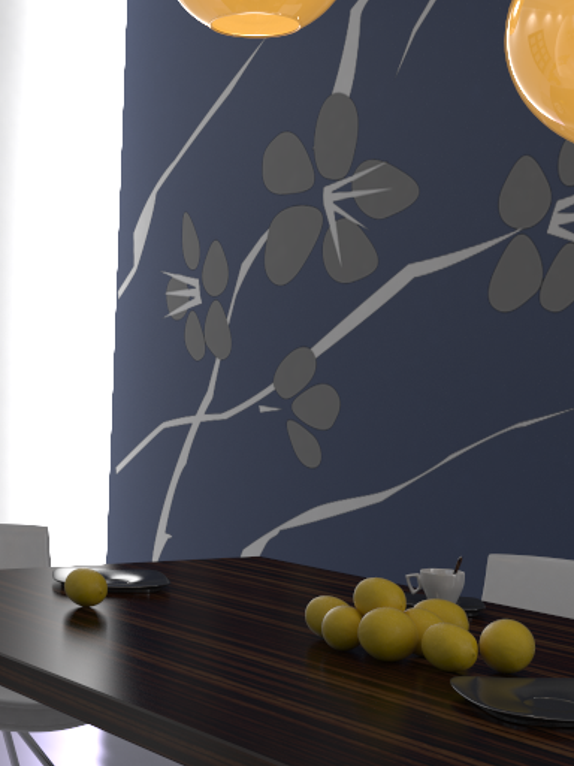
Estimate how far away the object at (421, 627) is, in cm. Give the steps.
Endpoints: (438, 617), (415, 649)
Real size ≈ 6.1 cm
Apparent size = √((438 - 415)² + (649 - 617)²) = 39 px
Focal length ≈ 1330 px
Depth = focal length × real size / apparent size = 1330 × 6.1 / 39 = 208.0 cm
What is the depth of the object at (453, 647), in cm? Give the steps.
Endpoints: (421, 647), (477, 647)
Real size ≈ 8.3 cm
Apparent size = 477 - 421 = 56 px
Depth = focal length × real size / apparent size = 1330 × 8.3 / 56 = 197.1 cm
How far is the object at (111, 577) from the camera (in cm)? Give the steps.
Endpoints: (53, 578), (167, 578)
Real size ≈ 22.7 cm
Apparent size = 167 - 53 = 114 px
Depth = focal length × real size / apparent size = 1330 × 22.7 / 114 = 264.8 cm
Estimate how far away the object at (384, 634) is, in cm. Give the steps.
Endpoints: (357, 634), (417, 634)
Real size ≈ 9.0 cm
Apparent size = 417 - 357 = 60 px
Depth = focal length × real size / apparent size = 1330 × 9.0 / 60 = 199.5 cm
